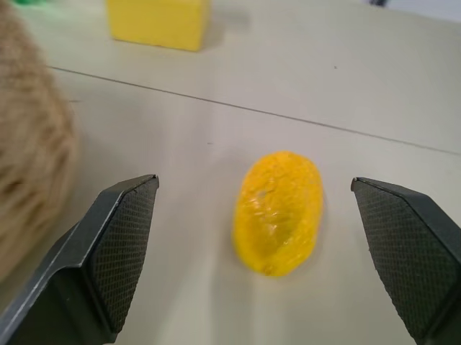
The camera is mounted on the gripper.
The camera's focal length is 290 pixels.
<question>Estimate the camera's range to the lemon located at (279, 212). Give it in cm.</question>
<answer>It's 13.9 centimeters away.</answer>
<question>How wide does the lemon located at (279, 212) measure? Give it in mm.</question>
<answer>It's about 46 millimeters across.</answer>
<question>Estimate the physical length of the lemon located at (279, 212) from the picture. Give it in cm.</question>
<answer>Probably 7.0 centimeters.</answer>
